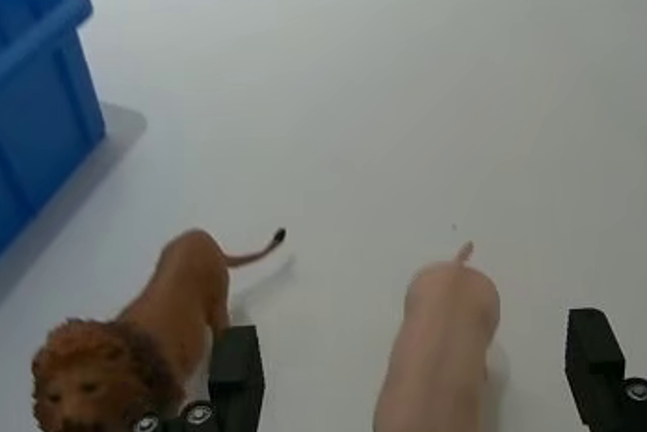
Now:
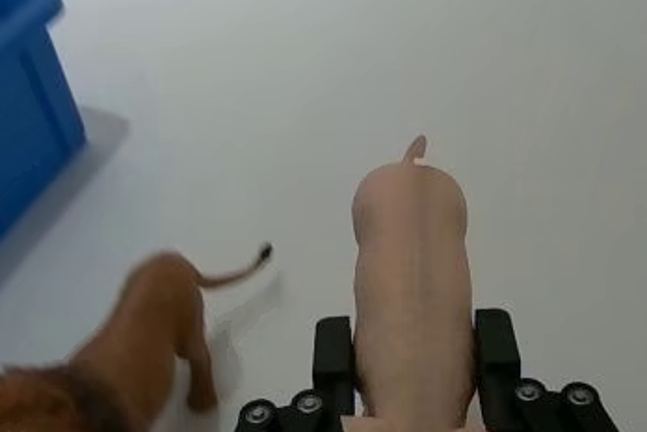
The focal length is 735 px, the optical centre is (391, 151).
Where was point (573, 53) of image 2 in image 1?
[559, 62]
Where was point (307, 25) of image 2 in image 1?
[312, 31]
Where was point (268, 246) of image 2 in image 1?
[282, 231]
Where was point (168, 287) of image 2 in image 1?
[199, 260]
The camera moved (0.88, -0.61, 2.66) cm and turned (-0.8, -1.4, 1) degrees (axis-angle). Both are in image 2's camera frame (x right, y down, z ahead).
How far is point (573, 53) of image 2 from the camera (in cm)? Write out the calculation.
Same point in image 1: (559, 62)
Lens distortion: small
Without the rotation = (559, 62) rotated by (0.8, 1.4, -1) degrees = (577, 48)
Parallax in y = 48 − 53 = -5 px, too small to triangulate
Depth by eye ≈ 36.5 cm
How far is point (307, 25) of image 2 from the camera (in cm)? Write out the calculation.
Same point in image 1: (312, 31)
Lens distortion: small
Without the rotation = (312, 31) rotated by (0.8, 1.4, -1) degrees = (328, 22)
Parallax in x = 328 − 307 = 21 px
Pixels from centre = 328 − 391 = -63 px
Depth = (focal length × move right − pixels from centre × move ahead) / parallax = (735 × 0.88 − (-63) × 2.66) / 21 = (646.8 − (-167.58)) / 21 = 814.38 / 21 = 38.8 cm
